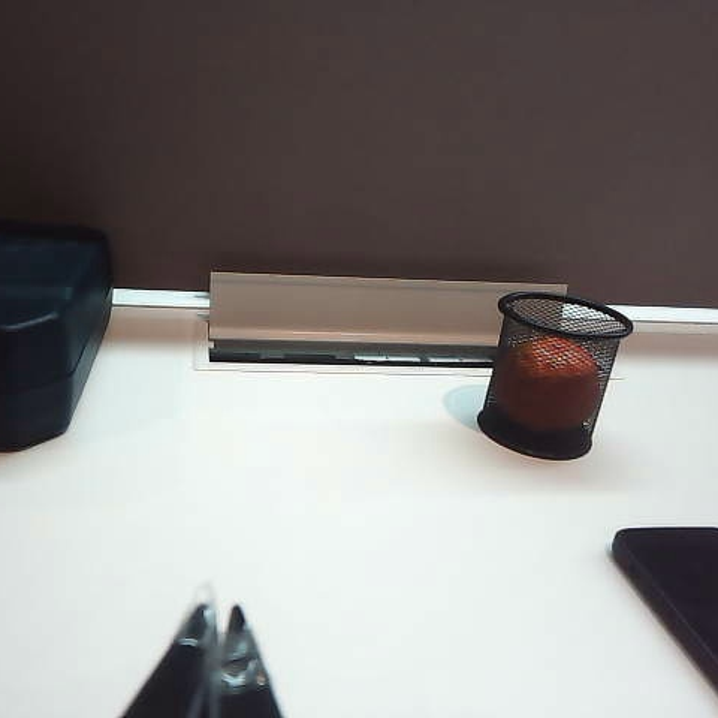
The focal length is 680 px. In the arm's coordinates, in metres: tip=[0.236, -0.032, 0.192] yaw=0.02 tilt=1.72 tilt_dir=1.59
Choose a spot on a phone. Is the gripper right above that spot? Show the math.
Phone: pixel (694, 597)
Going straight down, the gripper lands: below the picture
Gap right in the picture ~ 0.224 m
Gap up in the picture ~ 0.210 m
Picture right, in the arm's axes = (cos(yaw), sin(yaw)) = (cos(0.02), sin(0.02)) = (1.000, 0.020)
Picture up, in the arm's axes = (-sin(yaw), cos(yaw)) = (-0.020, 1.000)
Move = gap right * picture right + gap up * picture up = 0.224 * (1.000, 0.020) + 0.210 * (-0.020, 1.000) = (0.220, 0.214) m
New position = tip + move = (0.236, -0.032) + (0.220, 0.214) = (0.456, 0.182) m
Length of the move = sqrt(0.220**2 + 0.214**2) = 0.307 m
Lined up (within 0.02 m)? 0.307 >= 0.02, so no
